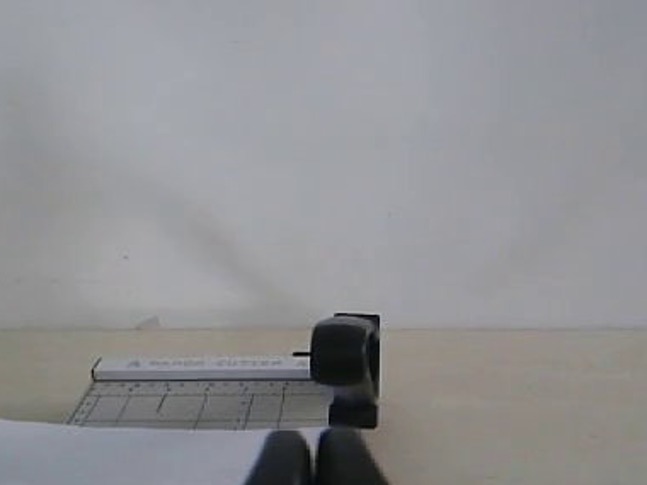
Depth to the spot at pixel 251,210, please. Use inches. roughly 26.6 inches
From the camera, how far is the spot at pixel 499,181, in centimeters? roughly 64.7 centimeters
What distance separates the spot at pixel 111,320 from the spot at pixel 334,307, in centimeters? roughly 19.5 centimeters
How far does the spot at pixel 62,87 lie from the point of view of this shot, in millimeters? roughly 651 millimeters
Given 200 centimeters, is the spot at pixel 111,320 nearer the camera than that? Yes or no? yes
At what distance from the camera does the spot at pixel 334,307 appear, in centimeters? roughly 69.9 centimeters
